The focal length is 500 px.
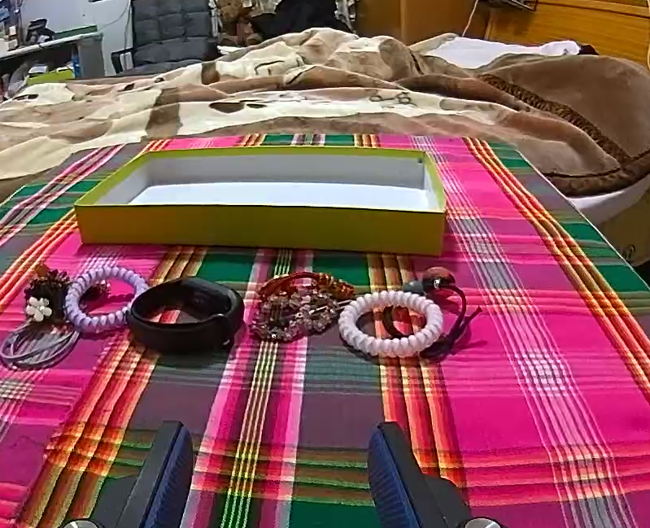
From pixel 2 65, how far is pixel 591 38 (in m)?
2.75

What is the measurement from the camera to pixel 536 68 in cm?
103.5

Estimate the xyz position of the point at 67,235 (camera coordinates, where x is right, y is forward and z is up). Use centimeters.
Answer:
(-21.5, 38.3, 2.8)

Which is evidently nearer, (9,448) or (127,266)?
(9,448)

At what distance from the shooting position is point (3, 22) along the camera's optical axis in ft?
7.16

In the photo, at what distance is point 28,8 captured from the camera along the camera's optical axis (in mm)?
2246

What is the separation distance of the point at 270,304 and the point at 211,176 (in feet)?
0.84

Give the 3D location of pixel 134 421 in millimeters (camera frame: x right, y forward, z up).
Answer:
(-85, 205, -70)

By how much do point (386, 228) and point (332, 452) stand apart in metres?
0.18

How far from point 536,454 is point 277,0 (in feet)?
9.54

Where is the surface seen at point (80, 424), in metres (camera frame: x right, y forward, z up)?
(-0.112, 0.201, -0.072)

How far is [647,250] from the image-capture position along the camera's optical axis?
856 mm

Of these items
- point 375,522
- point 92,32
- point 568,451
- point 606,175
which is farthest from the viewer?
point 92,32

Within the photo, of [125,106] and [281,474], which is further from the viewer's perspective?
[125,106]

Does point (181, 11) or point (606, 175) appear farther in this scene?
point (181, 11)

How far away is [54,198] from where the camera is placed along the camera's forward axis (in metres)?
0.46

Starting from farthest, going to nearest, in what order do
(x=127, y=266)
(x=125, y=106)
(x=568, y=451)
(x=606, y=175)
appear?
(x=125, y=106) > (x=606, y=175) > (x=127, y=266) > (x=568, y=451)

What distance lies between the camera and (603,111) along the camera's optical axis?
86.9 centimetres

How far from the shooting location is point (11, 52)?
81.15 inches

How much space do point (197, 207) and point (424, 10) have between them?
2.07 m

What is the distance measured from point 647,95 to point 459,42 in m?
1.17

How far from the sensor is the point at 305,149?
47.4cm

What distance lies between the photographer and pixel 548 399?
22.0 cm
